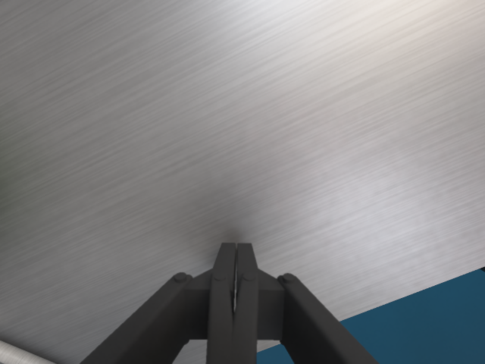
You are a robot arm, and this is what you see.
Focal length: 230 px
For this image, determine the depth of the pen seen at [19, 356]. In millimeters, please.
about 139 millimeters
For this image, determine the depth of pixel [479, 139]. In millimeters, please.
about 117 millimeters
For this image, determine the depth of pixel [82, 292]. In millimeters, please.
about 136 millimeters
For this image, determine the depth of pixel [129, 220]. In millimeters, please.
about 126 millimeters
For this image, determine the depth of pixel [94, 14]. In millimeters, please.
about 104 millimeters
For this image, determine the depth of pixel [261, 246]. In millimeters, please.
about 129 millimeters
